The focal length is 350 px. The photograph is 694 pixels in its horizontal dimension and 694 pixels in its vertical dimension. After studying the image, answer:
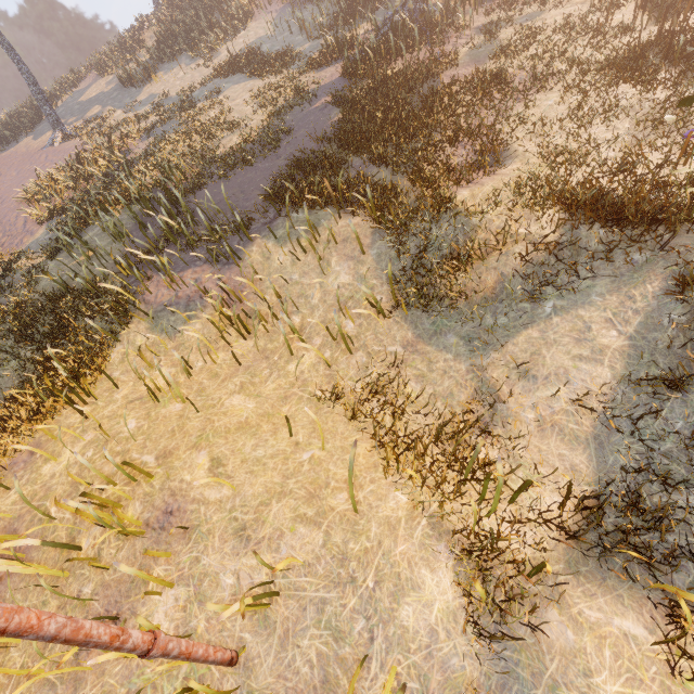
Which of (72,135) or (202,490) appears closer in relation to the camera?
(202,490)

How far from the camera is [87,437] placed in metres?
7.01

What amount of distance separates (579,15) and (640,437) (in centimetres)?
1424

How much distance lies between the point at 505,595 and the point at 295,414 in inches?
165

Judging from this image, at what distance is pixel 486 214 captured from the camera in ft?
24.6

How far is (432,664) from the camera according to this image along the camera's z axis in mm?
3680

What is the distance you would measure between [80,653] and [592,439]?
753 centimetres

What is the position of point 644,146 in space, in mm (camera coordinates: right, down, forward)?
(6745, -4534, 7863)

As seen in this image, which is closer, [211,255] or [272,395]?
[272,395]

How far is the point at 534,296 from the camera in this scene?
20.0 feet

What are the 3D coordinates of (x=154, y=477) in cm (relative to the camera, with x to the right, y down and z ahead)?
(-321, 218, 579)

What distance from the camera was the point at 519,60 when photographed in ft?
36.4

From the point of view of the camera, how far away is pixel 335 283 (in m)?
8.59

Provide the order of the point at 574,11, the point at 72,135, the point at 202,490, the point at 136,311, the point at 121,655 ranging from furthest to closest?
1. the point at 72,135
2. the point at 574,11
3. the point at 136,311
4. the point at 202,490
5. the point at 121,655

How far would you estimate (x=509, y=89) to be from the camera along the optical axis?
32.9 feet

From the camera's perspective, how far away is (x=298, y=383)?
7387 mm

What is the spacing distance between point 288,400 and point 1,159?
35116 millimetres

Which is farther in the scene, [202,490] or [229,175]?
[229,175]

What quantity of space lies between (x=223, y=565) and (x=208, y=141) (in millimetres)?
17092

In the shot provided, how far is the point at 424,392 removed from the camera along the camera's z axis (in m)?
6.52

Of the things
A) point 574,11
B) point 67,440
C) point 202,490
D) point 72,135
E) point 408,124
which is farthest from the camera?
point 72,135

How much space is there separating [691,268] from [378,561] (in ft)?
19.7

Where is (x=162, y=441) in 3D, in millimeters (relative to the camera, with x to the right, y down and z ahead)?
(-3461, 1776, 6496)
